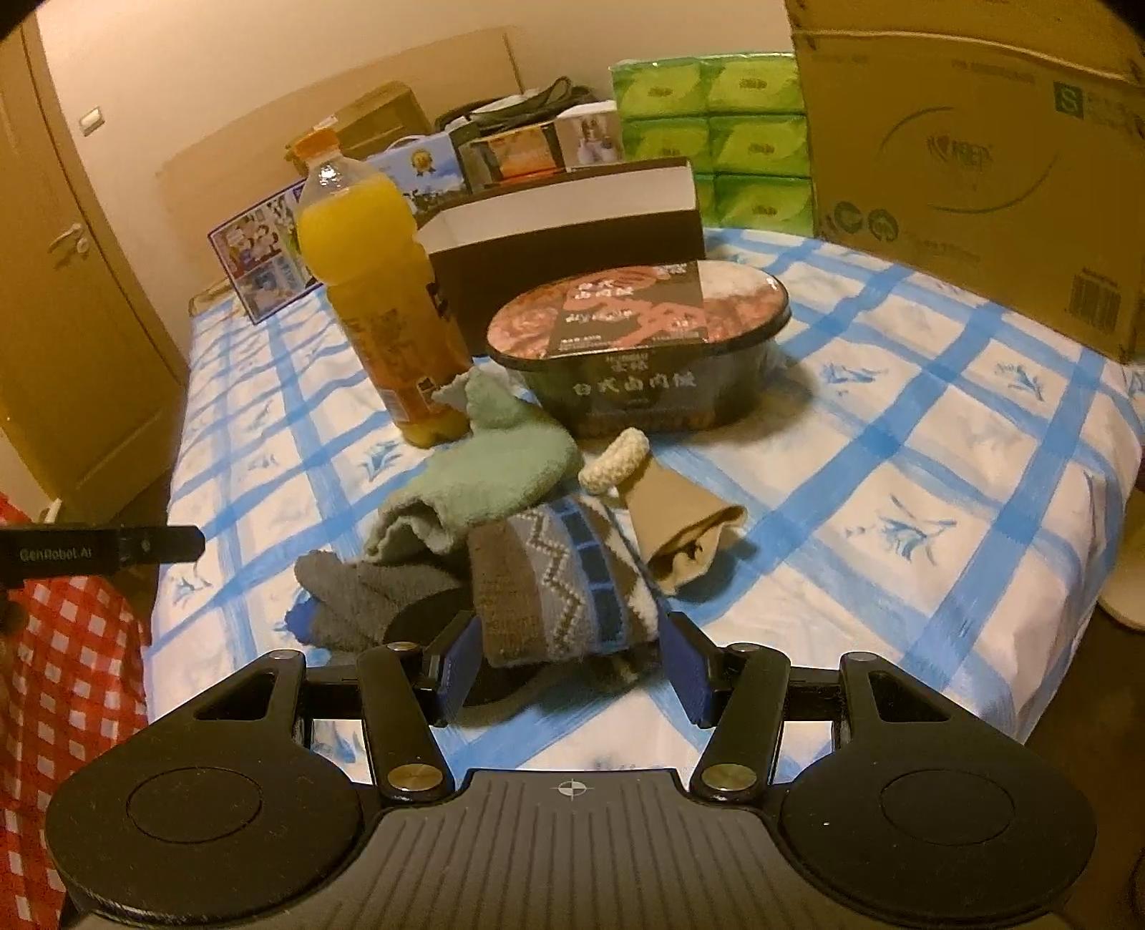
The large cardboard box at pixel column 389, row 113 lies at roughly 1255 mm from the camera.
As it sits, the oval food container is 84 mm tall.
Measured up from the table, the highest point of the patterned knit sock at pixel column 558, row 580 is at 59 mm.
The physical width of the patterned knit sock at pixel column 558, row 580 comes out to 79 mm.
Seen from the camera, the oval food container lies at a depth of 305 mm.
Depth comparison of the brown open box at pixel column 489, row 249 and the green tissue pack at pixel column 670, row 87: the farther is the green tissue pack.
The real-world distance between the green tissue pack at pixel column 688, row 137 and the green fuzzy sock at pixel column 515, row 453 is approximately 527 mm.
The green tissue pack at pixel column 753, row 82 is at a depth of 471 mm.
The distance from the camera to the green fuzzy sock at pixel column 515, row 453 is 346 mm.
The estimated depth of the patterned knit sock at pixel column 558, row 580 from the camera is 237 mm.
